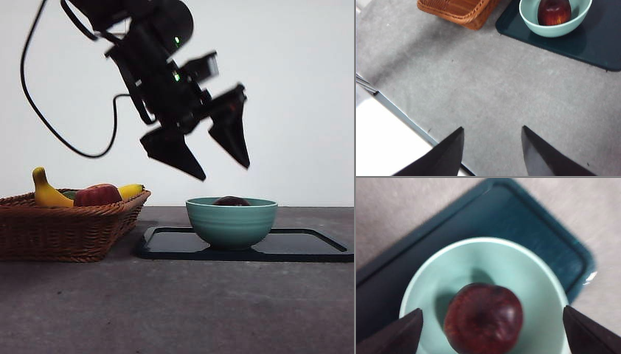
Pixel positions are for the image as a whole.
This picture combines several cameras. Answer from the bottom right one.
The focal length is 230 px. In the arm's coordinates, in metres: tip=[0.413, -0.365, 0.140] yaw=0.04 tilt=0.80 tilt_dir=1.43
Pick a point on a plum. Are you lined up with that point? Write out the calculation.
Plum: pixel (484, 321)
Going straight down, the gripper lands at: (482, 328)
Offset right in the picture ≈ 0.001 m
Offset up in the picture ≈ 0.004 m
Picture right, in the arm's axes = (cos(yaw), sin(yaw)) = (cos(0.04), sin(0.04)) = (0.999, 0.040)
Picture up, in the arm's axes = (-sin(yaw), cos(yaw)) = (-0.040, 0.999)
Move = offset right × picture right + offset up × picture up = 0.001 × (0.999, 0.040) + 0.004 × (-0.040, 0.999) = (0.001, 0.004) m
Target = tip + move = (0.413, -0.365) + (0.001, 0.004) = (0.414, -0.361) m
Distance to move = √(0.001² + 0.004²) = 0.004 m
Lined up (within 0.02 m)? 0.004 < 0.02, so yes
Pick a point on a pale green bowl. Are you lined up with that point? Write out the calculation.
Pale green bowl: pixel (538, 283)
Going straight down, the gripper lands at: (482, 328)
Offset right in the picture ≈ 0.051 m
Offset up in the picture ≈ 0.040 m
Picture right, in the arm's axes = (cos(yaw), sin(yaw)) = (cos(0.04), sin(0.04)) = (0.999, 0.040)
Picture up, in the arm's axes = (-sin(yaw), cos(yaw)) = (-0.040, 0.999)
Move = offset right × picture right + offset up × picture up = 0.051 × (0.999, 0.040) + 0.040 × (-0.040, 0.999) = (0.049, 0.042) m
Target = tip + move = (0.413, -0.365) + (0.049, 0.042) = (0.462, -0.323) m
Distance to move = √(0.049² + 0.042²) = 0.065 m
Lined up (within 0.02 m)? 0.065 ≥ 0.02, so no
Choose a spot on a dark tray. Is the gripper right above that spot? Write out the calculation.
Dark tray: pixel (531, 228)
Going straight down, the gripper lands at: (482, 328)
Offset right in the picture ≈ 0.063 m
Offset up in the picture ≈ 0.120 m
Picture right, in the arm's axes = (cos(yaw), sin(yaw)) = (cos(0.04), sin(0.04)) = (0.999, 0.040)
Picture up, in the arm's axes = (-sin(yaw), cos(yaw)) = (-0.040, 0.999)
Move = offset right × picture right + offset up × picture up = 0.063 × (0.999, 0.040) + 0.120 × (-0.040, 0.999) = (0.058, 0.122) m
Target = tip + move = (0.413, -0.365) + (0.058, 0.122) = (0.471, -0.243) m
Distance to move = √(0.058² + 0.122²) = 0.135 m
Lined up (within 0.02 m)? 0.135 ≥ 0.02, so no
